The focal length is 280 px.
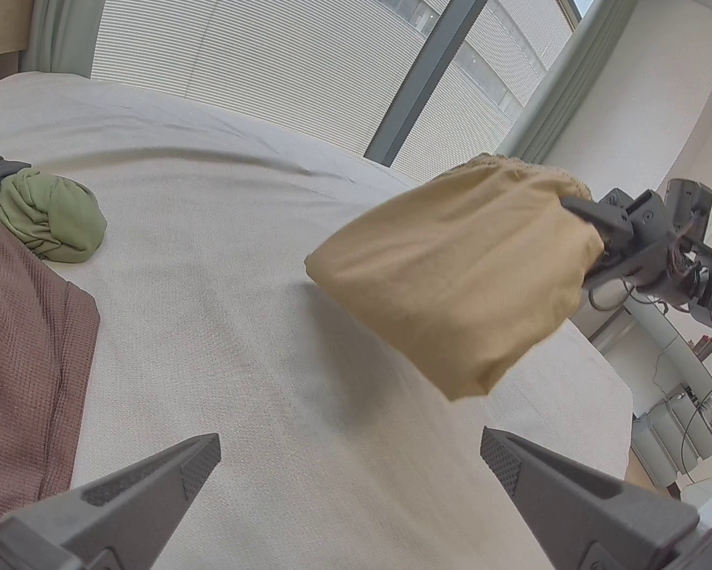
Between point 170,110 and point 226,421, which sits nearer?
point 226,421

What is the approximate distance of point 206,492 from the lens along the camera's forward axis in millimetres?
126

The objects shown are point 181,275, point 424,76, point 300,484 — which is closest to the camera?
point 300,484

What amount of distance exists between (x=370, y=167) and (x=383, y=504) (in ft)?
3.790

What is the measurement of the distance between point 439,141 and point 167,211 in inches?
60.74

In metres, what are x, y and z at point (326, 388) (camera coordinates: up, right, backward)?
(-0.088, -0.025, -0.229)

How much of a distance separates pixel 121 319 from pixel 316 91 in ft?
4.258

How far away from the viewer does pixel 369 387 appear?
253 mm

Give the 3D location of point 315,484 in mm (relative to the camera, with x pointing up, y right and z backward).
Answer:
(-134, -26, -162)

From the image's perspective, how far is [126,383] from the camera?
0.147 meters

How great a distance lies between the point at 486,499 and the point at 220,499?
0.749 ft

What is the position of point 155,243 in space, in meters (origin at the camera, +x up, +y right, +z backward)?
(0.045, -0.207, -0.249)

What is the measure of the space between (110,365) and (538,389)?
54.6 cm

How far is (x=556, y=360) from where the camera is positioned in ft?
1.739

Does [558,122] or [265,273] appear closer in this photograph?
[265,273]

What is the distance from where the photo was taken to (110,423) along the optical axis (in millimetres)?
124

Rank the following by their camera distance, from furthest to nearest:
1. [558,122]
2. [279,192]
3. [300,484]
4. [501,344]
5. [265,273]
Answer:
1. [558,122]
2. [279,192]
3. [265,273]
4. [300,484]
5. [501,344]

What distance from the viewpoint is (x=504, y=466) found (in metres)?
0.076

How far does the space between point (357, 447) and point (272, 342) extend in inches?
4.48

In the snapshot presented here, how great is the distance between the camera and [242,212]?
0.368 m

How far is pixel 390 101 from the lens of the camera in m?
1.299

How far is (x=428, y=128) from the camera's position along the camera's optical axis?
54.47 inches

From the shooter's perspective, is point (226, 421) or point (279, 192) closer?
point (226, 421)
